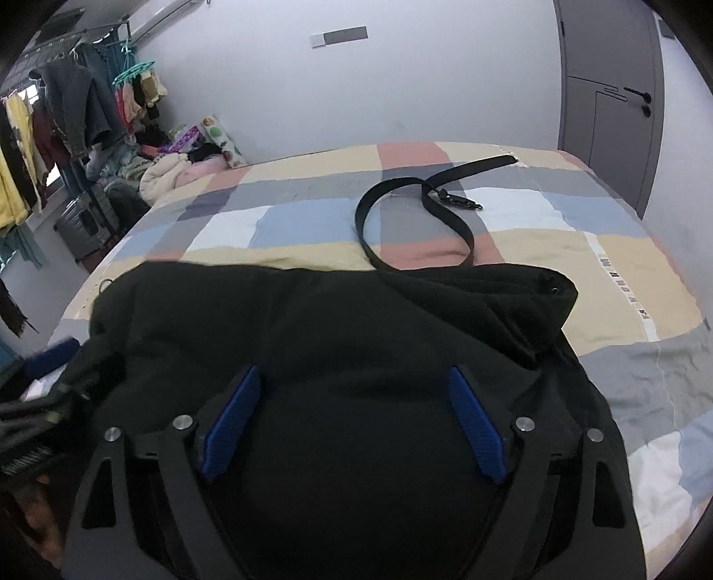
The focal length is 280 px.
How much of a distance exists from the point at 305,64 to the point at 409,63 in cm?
63.7

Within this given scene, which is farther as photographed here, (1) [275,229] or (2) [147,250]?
(2) [147,250]

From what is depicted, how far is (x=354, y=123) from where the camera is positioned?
4.999 feet

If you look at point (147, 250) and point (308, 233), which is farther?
point (147, 250)

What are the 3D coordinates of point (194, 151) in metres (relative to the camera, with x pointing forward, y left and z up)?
(1.545, 1.147, 1.037)

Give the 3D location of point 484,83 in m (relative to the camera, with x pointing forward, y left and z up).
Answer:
(1.155, -0.789, 1.276)

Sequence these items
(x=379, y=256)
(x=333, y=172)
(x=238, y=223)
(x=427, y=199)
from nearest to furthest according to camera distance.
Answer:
(x=379, y=256) → (x=427, y=199) → (x=238, y=223) → (x=333, y=172)

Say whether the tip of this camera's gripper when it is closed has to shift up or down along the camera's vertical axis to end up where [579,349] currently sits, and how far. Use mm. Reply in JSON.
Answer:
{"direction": "down", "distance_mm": 27}

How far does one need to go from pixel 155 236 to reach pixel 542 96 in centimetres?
214.4

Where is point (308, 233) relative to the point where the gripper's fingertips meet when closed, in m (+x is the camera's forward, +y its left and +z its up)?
(0.367, 0.085, 0.149)

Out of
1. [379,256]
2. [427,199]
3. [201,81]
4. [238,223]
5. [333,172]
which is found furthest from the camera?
[201,81]

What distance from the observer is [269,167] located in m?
0.831

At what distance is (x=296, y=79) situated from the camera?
132.3 centimetres

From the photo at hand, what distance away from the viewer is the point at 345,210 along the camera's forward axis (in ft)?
1.754

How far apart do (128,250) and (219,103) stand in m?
1.450

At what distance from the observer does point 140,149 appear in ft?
4.542

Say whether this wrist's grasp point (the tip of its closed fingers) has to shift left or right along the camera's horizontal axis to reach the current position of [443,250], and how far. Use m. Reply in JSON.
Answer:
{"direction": "right", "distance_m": 0.137}

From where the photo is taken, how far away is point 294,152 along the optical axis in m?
1.712

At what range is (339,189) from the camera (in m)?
0.609

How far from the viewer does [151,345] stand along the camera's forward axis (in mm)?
125

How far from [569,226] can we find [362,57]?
5.089ft

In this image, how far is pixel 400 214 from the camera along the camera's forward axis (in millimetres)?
493

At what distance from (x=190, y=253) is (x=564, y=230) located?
0.764 m

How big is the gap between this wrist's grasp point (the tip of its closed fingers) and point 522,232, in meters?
0.410

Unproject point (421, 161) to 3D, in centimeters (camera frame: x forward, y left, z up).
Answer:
(65.1, -17.8, 35.2)

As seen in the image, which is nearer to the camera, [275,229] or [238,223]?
[275,229]

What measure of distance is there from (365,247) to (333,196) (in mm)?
229
